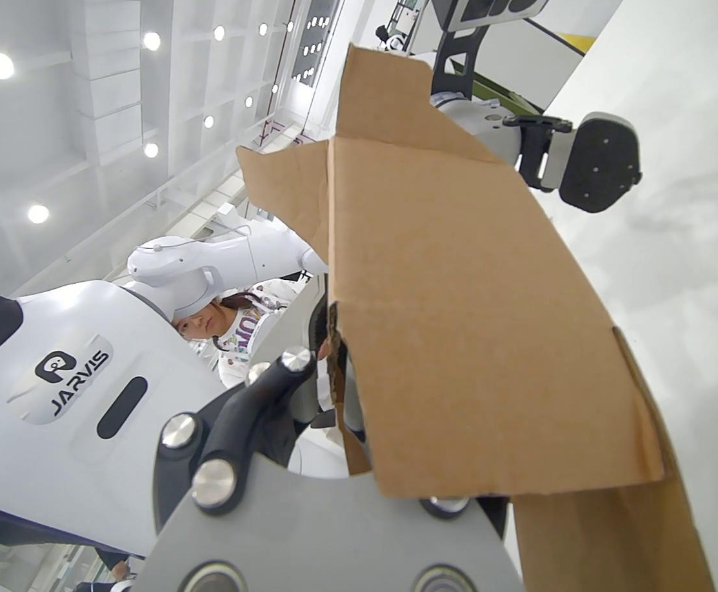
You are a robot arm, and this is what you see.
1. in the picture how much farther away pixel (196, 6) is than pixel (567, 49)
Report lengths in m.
Something like 2.58 metres.
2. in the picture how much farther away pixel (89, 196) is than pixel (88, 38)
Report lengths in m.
Something like 0.96 metres.
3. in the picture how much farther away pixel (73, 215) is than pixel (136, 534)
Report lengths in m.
Something like 3.41 metres.
